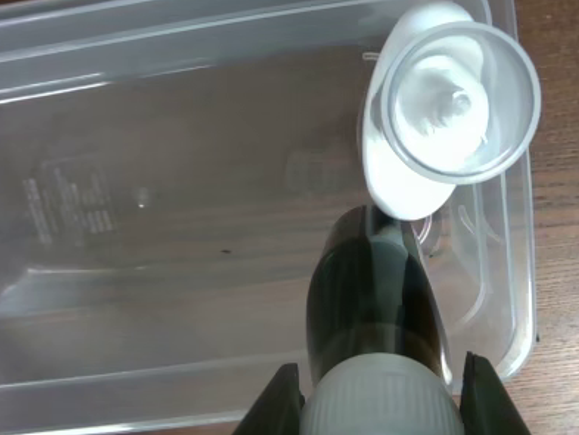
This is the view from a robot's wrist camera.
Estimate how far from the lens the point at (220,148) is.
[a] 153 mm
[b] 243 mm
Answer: b
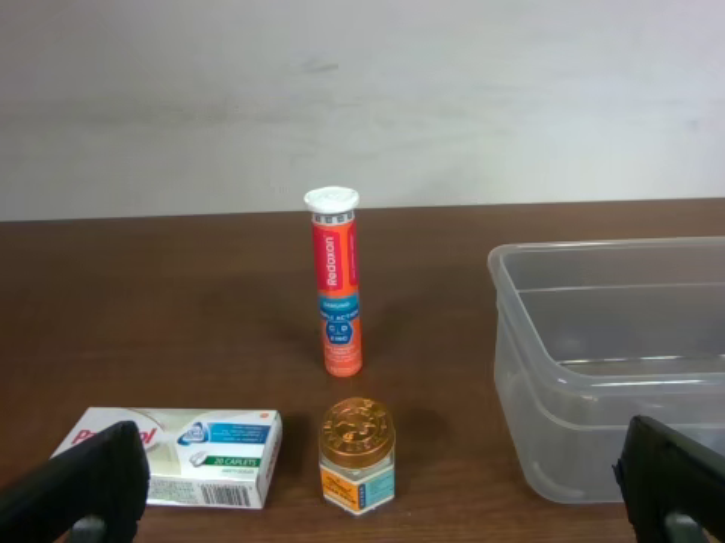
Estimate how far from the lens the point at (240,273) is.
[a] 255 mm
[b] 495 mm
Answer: b
